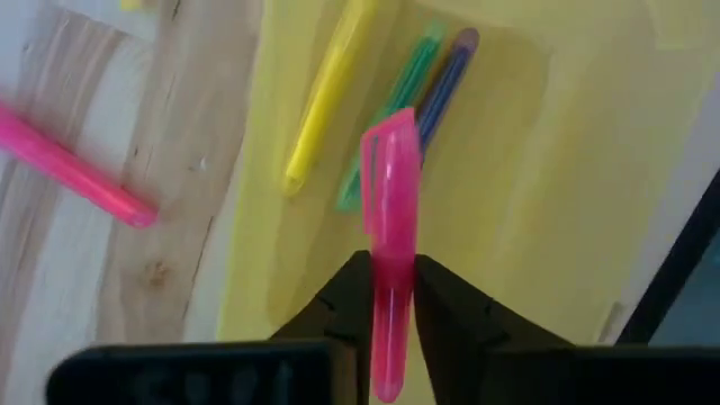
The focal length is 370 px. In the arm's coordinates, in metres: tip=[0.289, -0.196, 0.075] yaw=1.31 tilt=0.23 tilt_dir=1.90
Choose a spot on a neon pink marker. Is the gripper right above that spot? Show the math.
Neon pink marker: at (392, 214)
Spot straight below the gripper: (396, 269)
Error right in the picture ≈ -0.003 m
Error up in the picture ≈ 0.019 m
Picture right, in the arm's axes = (cos(yaw), sin(yaw)) = (cos(1.31), sin(1.31)) = (0.258, 0.966)
Picture up, in the arm's axes = (-sin(yaw), cos(yaw)) = (-0.966, 0.258)
Move = error right × picture right + error up × picture up = -0.003 × (0.258, 0.966) + 0.019 × (-0.966, 0.258) = (-0.019, 0.002) m
Goal = tip + move = (0.289, -0.196) + (-0.019, 0.002) = (0.270, -0.194) m
Distance to move = √((-0.019)² + 0.002²) = 0.019 m
Lined up (within 0.02 m)? 0.019 < 0.02, so yes
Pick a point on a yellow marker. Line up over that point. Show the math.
Yellow marker: at (326, 96)
Spot straight below the gripper: (396, 269)
Error right in the picture ≈ -0.014 m
Error up in the picture ≈ 0.054 m
Picture right, in the arm's axes = (cos(yaw), sin(yaw)) = (cos(1.31), sin(1.31)) = (0.258, 0.966)
Picture up, in the arm's axes = (-sin(yaw), cos(yaw)) = (-0.966, 0.258)
Move = error right × picture right + error up × picture up = -0.014 × (0.258, 0.966) + 0.054 × (-0.966, 0.258) = (-0.056, 0.000) m
Goal = tip + move = (0.289, -0.196) + (-0.056, 0.000) = (0.233, -0.196) m
Distance to move = √((-0.056)² + 0.000²) = 0.056 m
Lined up before moving (within 0.02 m)? 0.056 ≥ 0.02, so no
